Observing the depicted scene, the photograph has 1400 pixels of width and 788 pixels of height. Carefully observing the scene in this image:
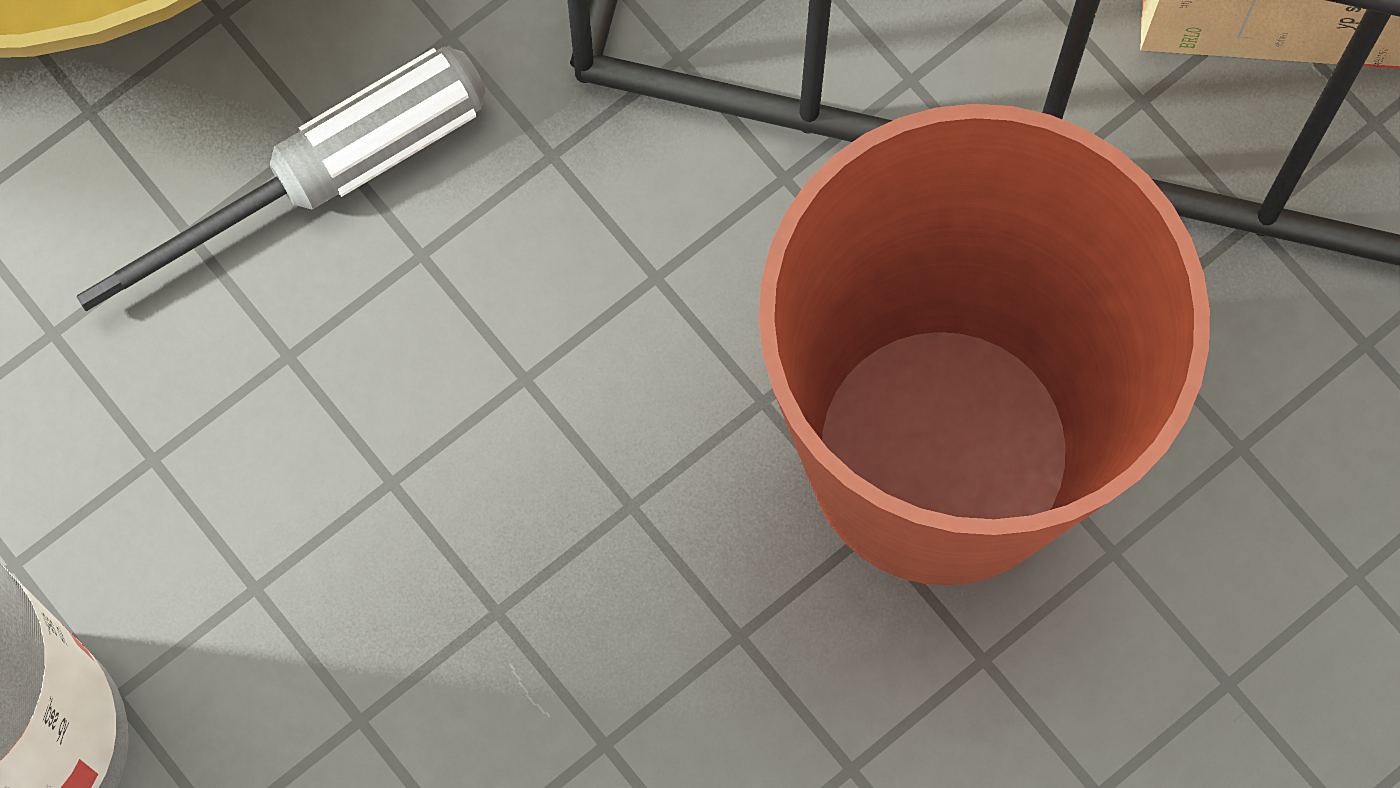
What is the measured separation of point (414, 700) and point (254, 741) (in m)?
0.04

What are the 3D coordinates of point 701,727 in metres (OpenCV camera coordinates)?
(0.000, 0.073, 0.659)

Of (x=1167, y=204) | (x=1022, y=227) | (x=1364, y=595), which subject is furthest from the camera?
(x=1364, y=595)

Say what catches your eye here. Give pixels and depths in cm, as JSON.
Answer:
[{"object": "screwdriver", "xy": [337, 152], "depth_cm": 67.8}]

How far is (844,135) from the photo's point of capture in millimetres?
691

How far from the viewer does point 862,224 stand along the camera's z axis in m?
0.61

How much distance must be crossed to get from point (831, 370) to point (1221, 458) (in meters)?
0.09

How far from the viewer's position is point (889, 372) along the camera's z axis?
677mm

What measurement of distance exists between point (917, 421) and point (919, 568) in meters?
0.05

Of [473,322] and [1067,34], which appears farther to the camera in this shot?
[473,322]

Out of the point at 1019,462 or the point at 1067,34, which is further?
the point at 1019,462

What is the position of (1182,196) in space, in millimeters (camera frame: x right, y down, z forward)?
(109, -45, 685)

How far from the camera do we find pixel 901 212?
0.62 metres

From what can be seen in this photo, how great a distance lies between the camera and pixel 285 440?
67.7 cm

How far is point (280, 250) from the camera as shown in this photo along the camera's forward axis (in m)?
0.69

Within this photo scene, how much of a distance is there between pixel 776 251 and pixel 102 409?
18.2cm

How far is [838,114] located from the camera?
2.264ft

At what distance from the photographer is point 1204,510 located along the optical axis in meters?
0.67
